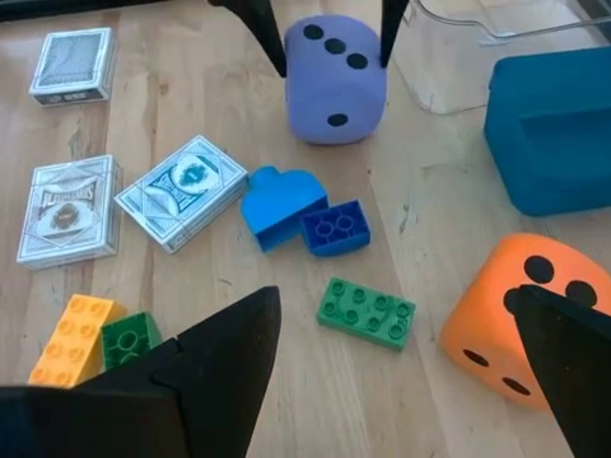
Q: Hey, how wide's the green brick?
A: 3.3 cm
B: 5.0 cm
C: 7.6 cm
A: A: 3.3 cm
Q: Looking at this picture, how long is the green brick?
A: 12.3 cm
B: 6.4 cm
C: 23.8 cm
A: B: 6.4 cm
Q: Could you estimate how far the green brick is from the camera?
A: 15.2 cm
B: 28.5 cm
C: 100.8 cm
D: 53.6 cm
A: B: 28.5 cm
